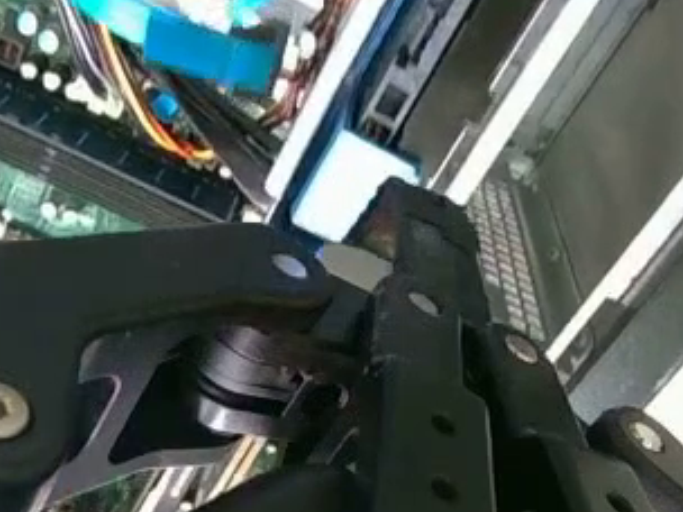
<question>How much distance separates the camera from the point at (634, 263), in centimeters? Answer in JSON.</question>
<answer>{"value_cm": 20.2}</answer>
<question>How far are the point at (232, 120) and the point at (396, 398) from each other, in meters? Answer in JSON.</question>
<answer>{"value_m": 0.213}</answer>
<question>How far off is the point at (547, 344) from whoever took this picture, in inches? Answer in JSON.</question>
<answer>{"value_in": 10.2}</answer>
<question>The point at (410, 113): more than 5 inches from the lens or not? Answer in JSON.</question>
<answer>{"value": true}</answer>
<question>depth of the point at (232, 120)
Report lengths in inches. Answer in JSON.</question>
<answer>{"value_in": 11.5}</answer>
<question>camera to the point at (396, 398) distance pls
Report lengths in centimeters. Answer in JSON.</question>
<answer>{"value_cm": 9.1}</answer>
